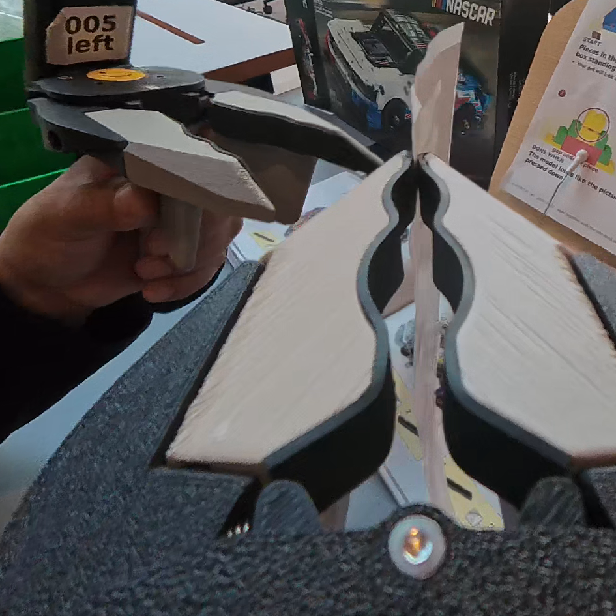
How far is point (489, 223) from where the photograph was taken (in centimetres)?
9.9

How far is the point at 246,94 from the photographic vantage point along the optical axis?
0.868 feet

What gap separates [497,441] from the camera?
0.069 metres

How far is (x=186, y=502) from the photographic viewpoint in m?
0.068

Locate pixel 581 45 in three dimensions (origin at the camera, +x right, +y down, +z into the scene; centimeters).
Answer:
(23.3, -22.5, 38.4)

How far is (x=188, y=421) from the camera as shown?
3.00 inches

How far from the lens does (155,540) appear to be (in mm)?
66

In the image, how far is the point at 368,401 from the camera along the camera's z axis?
0.074 m

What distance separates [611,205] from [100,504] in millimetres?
434

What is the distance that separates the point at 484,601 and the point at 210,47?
1.039m

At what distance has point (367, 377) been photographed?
7.7 cm

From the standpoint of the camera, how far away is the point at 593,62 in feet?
1.246

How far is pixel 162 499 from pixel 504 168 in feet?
1.544

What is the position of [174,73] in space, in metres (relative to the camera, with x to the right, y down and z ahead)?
(-0.069, -0.126, 0.281)

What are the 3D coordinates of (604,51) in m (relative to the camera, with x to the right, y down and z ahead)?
(0.247, -0.215, 0.371)
